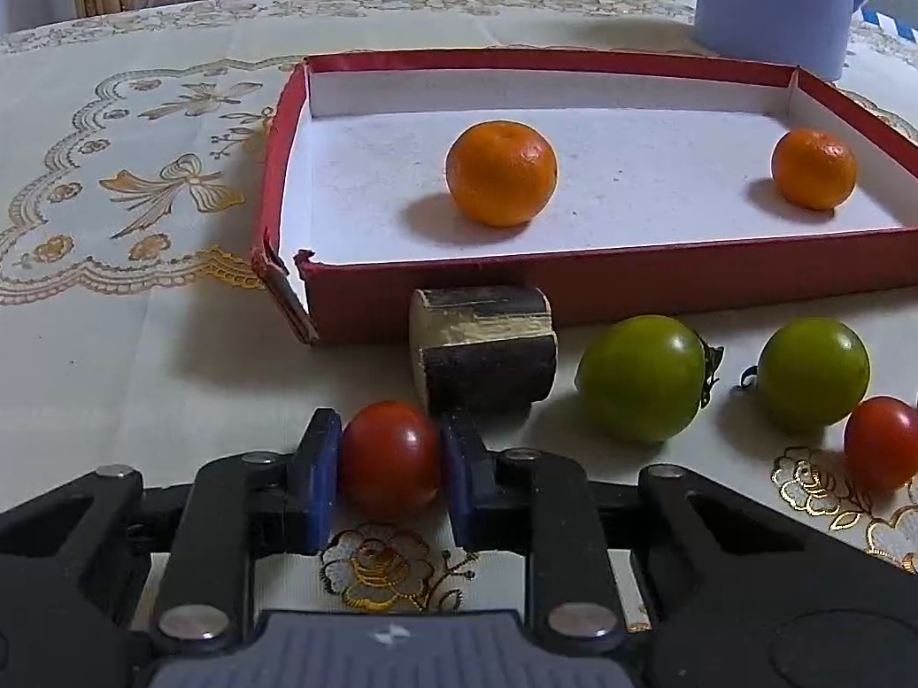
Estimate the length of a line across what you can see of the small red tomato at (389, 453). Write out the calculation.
Real size: about 2.6 cm
Edges: (389, 400), (389, 519)
Size in the image = 519 - 400 = 119 px
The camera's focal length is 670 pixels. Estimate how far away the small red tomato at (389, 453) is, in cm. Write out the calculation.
Distance from the camera = focal length * real size / size in the image = 670 * 2.6 / 119 = 14.6 cm
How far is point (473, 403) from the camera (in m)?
0.164
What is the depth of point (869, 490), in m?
0.141
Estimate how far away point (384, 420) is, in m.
0.140
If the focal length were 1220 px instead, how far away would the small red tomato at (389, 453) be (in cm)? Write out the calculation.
Distance from the camera = focal length * real size / size in the image = 1220 * 2.6 / 119 = 26.7 cm
